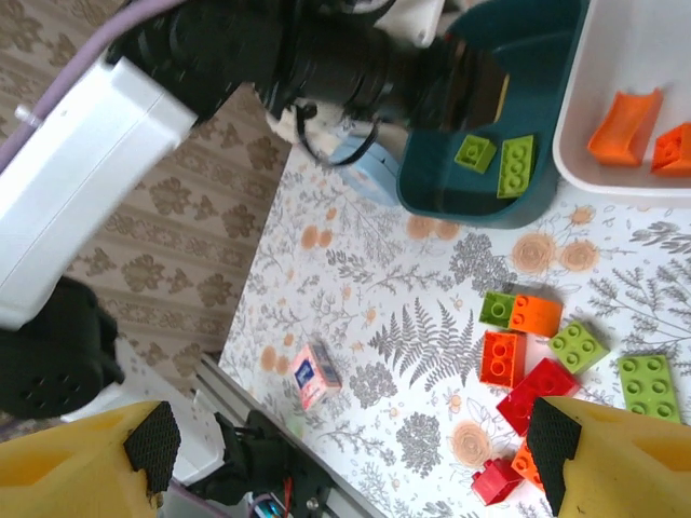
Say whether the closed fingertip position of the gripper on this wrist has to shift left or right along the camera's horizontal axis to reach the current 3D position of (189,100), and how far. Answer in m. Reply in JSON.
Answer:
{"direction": "left", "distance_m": 0.088}

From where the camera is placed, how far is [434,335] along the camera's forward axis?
46.2 centimetres

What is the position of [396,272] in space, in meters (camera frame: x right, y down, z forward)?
(0.060, 0.017, 0.524)

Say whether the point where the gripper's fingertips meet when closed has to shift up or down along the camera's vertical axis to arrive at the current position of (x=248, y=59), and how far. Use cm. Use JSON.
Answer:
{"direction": "up", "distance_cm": 14.3}

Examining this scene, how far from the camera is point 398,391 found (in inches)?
18.75

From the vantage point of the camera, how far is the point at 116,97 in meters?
0.213

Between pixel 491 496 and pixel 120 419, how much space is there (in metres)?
0.354

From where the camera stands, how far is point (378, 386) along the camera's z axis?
19.62 inches

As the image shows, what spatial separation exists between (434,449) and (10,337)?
37.1 centimetres

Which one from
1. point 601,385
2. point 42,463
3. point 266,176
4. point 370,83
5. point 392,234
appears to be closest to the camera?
point 42,463

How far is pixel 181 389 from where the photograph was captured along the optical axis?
80.6cm

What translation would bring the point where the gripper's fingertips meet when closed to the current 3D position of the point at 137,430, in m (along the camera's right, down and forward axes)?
(-0.040, -0.004, -0.016)

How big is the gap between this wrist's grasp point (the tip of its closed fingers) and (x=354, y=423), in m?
0.447

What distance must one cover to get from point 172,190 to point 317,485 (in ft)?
1.725

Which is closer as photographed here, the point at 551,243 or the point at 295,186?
the point at 551,243

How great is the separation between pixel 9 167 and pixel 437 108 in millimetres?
264

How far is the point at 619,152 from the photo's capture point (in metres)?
0.345

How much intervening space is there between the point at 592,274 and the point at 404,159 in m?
0.222

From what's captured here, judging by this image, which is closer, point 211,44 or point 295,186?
point 211,44

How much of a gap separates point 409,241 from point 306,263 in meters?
0.200

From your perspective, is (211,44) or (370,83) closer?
(211,44)

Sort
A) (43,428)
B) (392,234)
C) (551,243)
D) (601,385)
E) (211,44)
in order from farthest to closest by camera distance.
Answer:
(43,428) > (392,234) > (551,243) > (601,385) > (211,44)

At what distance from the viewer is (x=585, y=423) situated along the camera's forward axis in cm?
7.5

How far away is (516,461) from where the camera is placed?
34.8 centimetres

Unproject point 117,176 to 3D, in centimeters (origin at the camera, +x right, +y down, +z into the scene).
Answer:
(-13.3, -4.7, 24.0)

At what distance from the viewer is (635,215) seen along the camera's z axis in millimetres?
353

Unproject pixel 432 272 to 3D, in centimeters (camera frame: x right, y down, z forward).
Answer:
(9.6, 1.6, 48.6)
